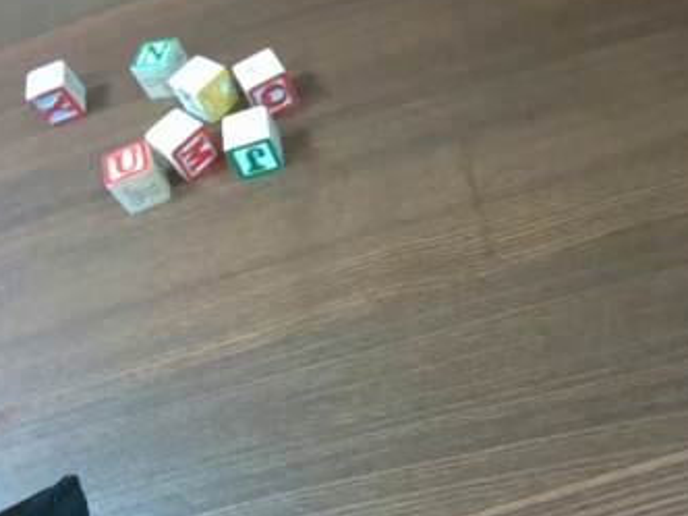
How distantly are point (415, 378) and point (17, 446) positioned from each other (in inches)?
8.82

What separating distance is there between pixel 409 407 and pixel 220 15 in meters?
0.379

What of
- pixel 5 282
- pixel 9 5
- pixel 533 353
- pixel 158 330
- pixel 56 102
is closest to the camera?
pixel 533 353

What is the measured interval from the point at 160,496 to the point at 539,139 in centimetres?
28.9

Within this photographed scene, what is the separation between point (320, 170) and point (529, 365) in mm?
189

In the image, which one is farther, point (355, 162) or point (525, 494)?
point (355, 162)

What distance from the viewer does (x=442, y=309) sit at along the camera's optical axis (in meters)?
0.355

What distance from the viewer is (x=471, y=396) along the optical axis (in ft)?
1.064

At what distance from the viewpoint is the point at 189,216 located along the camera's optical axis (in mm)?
445

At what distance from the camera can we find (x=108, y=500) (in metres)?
0.350

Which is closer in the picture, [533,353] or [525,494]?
[525,494]

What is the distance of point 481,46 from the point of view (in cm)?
45.9

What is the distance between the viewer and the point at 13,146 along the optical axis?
54.0 centimetres

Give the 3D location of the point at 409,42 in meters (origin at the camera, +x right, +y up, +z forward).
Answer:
(0.048, 0.153, 0.480)

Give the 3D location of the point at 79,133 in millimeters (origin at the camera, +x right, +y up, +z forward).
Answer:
(-195, 93, 526)

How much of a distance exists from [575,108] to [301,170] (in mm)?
177

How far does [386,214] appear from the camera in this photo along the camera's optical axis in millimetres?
401

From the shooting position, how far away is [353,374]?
34.9cm

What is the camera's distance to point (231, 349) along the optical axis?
0.380m

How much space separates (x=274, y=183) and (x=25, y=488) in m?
0.222

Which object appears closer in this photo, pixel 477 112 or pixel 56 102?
pixel 477 112

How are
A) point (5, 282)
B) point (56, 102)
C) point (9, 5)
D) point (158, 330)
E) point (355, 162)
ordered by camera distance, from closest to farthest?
1. point (158, 330)
2. point (355, 162)
3. point (5, 282)
4. point (56, 102)
5. point (9, 5)

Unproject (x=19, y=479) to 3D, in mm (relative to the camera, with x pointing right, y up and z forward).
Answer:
(-172, -119, 373)
